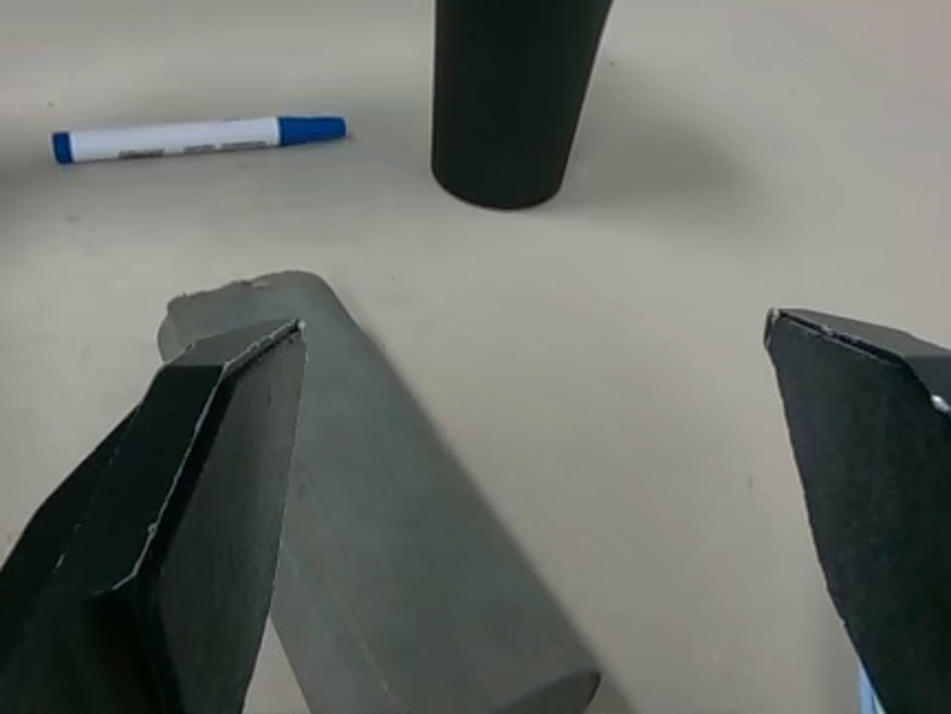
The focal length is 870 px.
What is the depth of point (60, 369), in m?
0.270
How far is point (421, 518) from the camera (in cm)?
20.9
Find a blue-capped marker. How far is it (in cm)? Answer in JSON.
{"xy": [223, 135], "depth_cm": 37.5}
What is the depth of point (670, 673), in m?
0.209
